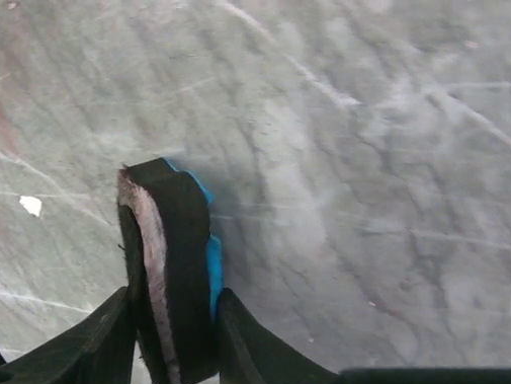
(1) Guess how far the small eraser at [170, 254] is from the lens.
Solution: 121 millimetres
